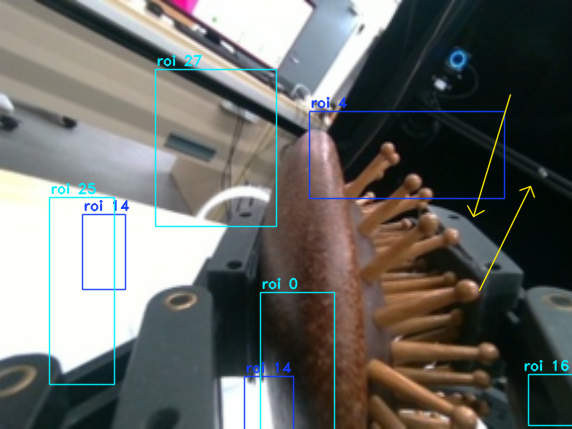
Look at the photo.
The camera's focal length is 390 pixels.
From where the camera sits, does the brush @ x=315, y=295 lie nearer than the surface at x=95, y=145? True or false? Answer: true
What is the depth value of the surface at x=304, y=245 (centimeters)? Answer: 7.5 centimetres
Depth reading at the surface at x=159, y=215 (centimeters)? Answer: 53.6 centimetres
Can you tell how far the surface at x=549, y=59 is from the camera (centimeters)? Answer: 120.9 centimetres
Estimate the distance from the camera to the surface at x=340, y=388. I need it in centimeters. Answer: 6.1 centimetres
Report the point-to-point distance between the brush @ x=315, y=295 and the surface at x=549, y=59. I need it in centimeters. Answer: 151.7 centimetres
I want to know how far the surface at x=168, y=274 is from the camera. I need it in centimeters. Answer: 41.6 centimetres
